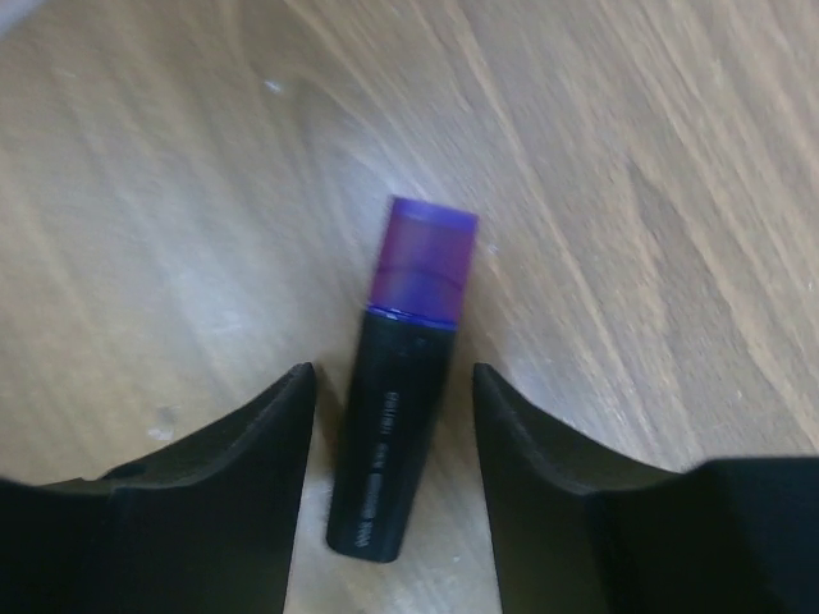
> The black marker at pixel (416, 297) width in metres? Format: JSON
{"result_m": 0.026}
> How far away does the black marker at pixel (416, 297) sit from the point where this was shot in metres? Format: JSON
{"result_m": 0.138}
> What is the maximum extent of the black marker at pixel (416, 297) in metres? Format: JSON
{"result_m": 0.105}
